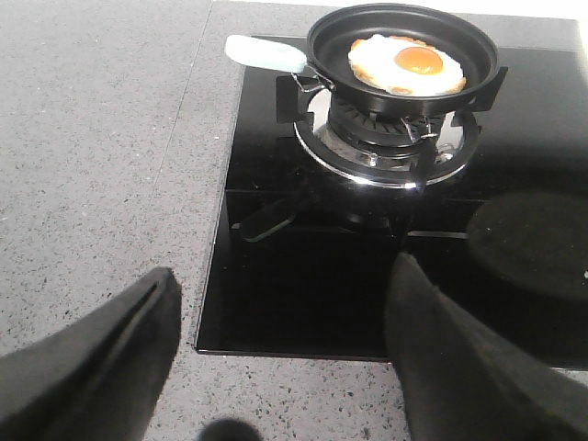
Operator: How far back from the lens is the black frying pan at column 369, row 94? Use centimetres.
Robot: 34.1 centimetres
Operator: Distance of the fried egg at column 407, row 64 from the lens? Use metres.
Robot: 0.395 metres
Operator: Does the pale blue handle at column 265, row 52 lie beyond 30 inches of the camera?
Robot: no
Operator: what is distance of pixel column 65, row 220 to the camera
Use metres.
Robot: 0.366 metres
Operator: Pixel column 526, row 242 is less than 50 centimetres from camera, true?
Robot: yes
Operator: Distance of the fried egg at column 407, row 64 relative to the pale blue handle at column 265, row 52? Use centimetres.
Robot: 13.6 centimetres
